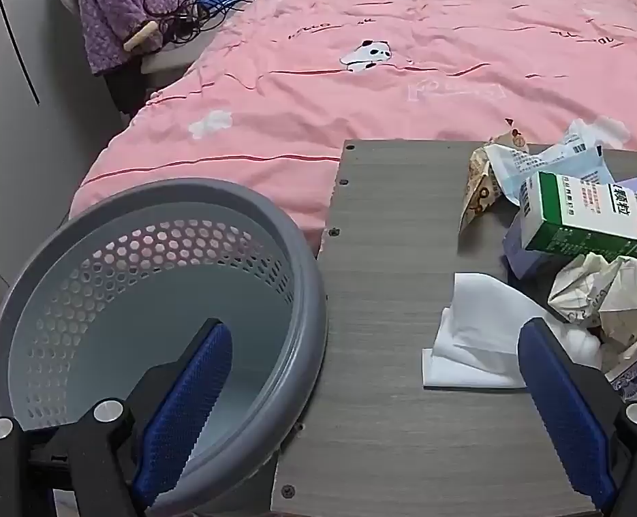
The grey perforated basket near (155, 305) appears at a camera distance of 39.9 cm.
Depth-wise, of pixel (396, 201) and pixel (593, 35), the nearer is pixel (396, 201).
Of the two, pixel (122, 371) and pixel (80, 95), the one nearest the camera is pixel (122, 371).
The range from the camera to pixel (87, 43) is 100.6 cm.
The estimated depth of pixel (334, 494) from the camera is 19.1 cm.
